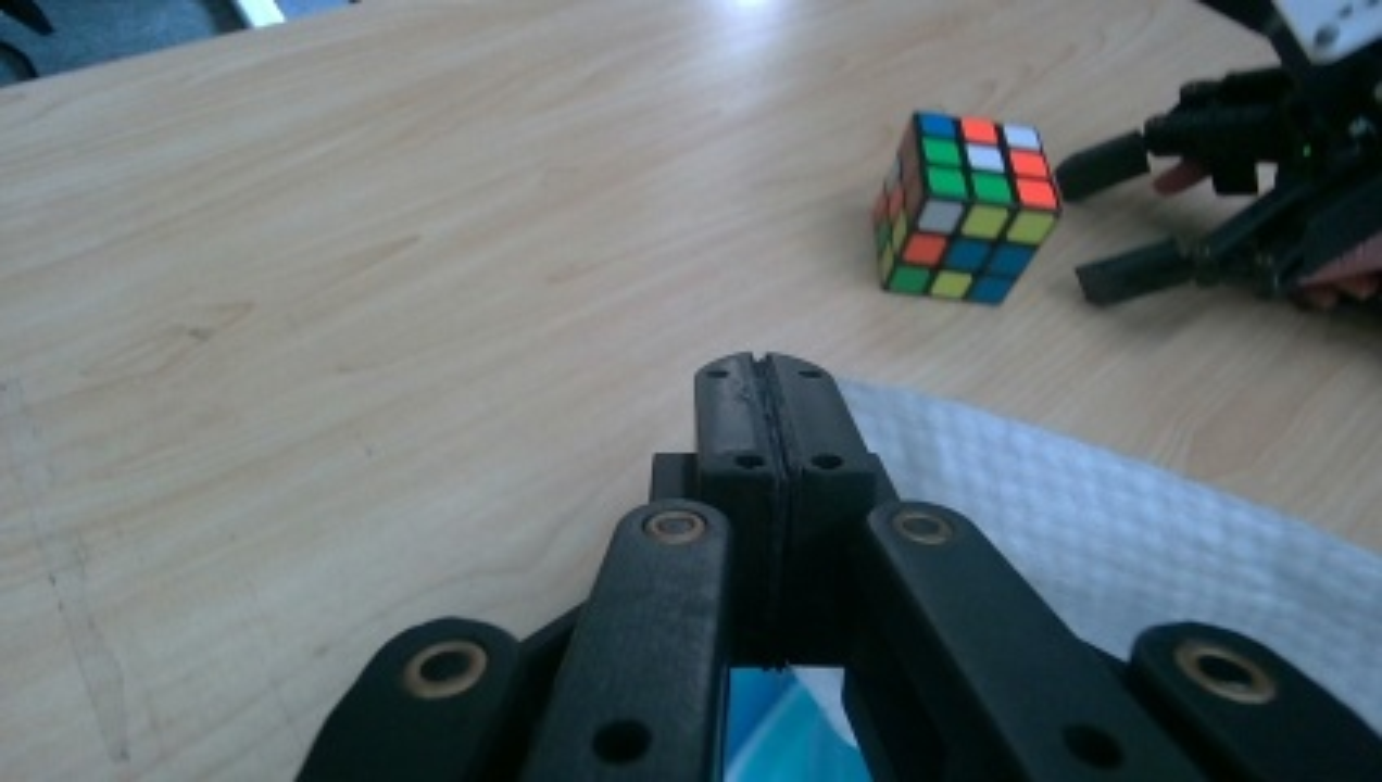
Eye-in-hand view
Q1. Jaw opening for the cube at (x=966, y=206)?
A1. The estimated width of the cube at (x=966, y=206) is 76 millimetres.

Q2. Depth reading at the cube at (x=966, y=206)?
A2. The estimated depth of the cube at (x=966, y=206) from the camera is 278 millimetres.

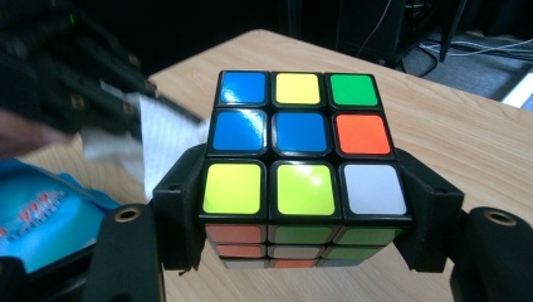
Q3. Jaw opening for the colour-scrambled puzzle cube at (x=304, y=209)?
A3. The estimated width of the colour-scrambled puzzle cube at (x=304, y=209) is 49 millimetres.

Q4. Depth reading at the colour-scrambled puzzle cube at (x=304, y=209)?
A4. The estimated depth of the colour-scrambled puzzle cube at (x=304, y=209) from the camera is 63 millimetres.

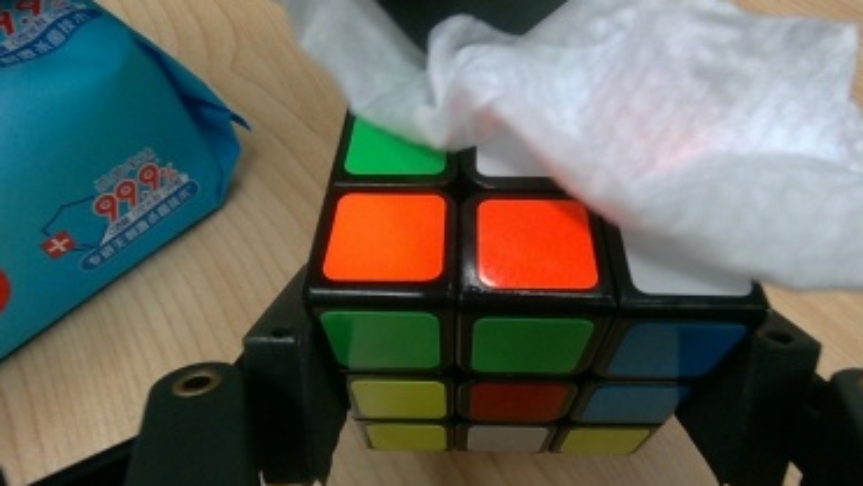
Q5. Jaw opening for the colour cube at (x=526, y=333)?
A5. The estimated width of the colour cube at (x=526, y=333) is 49 millimetres.

Q6. Depth reading at the blue wipes pack at (x=98, y=143)?
A6. The estimated depth of the blue wipes pack at (x=98, y=143) from the camera is 132 millimetres.

